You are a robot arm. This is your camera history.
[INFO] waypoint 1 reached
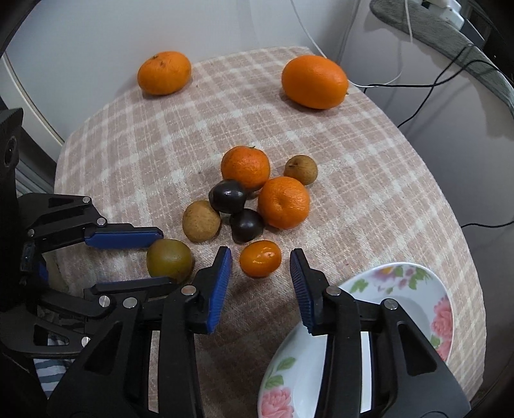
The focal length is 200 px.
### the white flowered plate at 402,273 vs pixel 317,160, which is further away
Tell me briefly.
Pixel 317,160, by depth.

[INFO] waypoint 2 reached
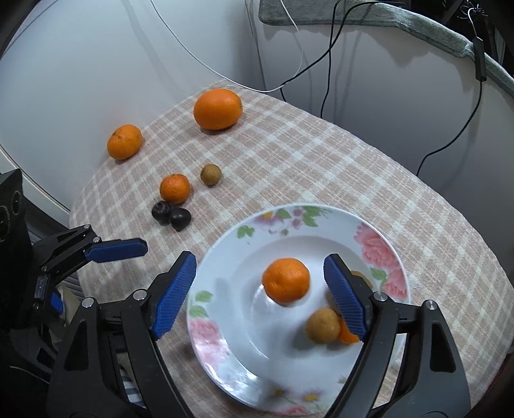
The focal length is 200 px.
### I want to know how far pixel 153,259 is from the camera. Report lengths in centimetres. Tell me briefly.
Somewhere near 19.8 cm.

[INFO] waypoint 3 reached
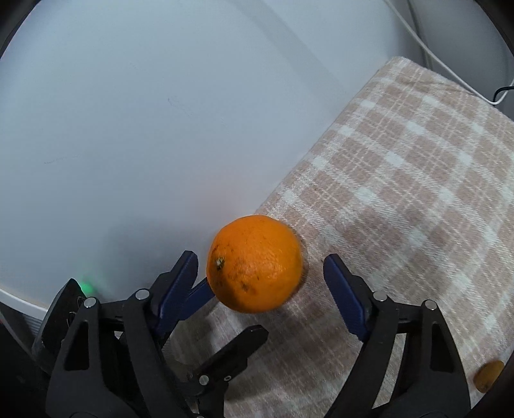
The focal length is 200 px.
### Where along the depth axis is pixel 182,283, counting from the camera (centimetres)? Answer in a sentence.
It's roughly 9.4 cm from the lens.

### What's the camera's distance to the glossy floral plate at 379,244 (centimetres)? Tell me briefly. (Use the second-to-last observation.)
Looks like 14.1 cm.

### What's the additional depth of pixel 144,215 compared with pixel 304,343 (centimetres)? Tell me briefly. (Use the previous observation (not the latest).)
About 10.0 cm further away.

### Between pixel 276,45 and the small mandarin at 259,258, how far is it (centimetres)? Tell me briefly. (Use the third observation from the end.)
Around 37.0 cm, point to point.

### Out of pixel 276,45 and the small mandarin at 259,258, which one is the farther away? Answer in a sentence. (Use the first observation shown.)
Pixel 276,45 is more distant.

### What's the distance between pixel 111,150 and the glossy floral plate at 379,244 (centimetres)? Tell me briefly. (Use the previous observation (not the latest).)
~41.3 cm

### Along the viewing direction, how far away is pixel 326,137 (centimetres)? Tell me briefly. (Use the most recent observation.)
20.2 cm from the camera.

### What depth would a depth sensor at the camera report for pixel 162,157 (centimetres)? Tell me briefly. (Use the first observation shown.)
About 17.3 cm from the camera.

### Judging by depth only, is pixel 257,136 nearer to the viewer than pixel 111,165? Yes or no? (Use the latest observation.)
No.

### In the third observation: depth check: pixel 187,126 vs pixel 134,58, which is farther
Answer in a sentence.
That would be pixel 187,126.

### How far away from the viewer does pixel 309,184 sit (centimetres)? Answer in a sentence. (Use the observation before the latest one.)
Its depth is about 21.7 cm.

